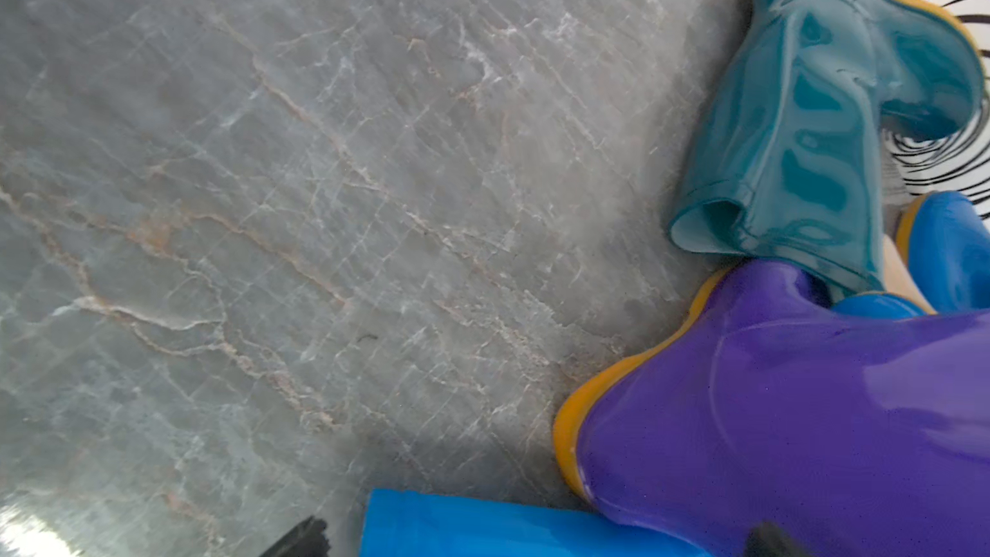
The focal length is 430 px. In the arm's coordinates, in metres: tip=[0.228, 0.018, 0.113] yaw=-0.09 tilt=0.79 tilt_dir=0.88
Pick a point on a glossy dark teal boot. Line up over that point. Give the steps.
Glossy dark teal boot: pixel (853, 61)
Where the gripper would land: (414, 450)
Gap right in the image ≈ 0.280 m
Gap up in the image ≈ 0.232 m
Image right, in the arm's axes = (cos(yaw), sin(yaw)) = (cos(-0.09), sin(-0.09)) = (0.996, -0.090)
Image up, in the arm's axes = (-sin(yaw), cos(yaw)) = (0.090, 0.996)
Move = gap right * image right + gap up * image up = 0.280 * (0.996, -0.090) + 0.232 * (0.090, 0.996) = (0.300, 0.206) m
Goal = tip + move = (0.228, 0.018) + (0.300, 0.206) = (0.528, 0.224) m
Distance to move = sqrt(0.300^2 + 0.206^2) = 0.364 m
Already lined up (within 0.02 m)? 0.364 >= 0.02, so no
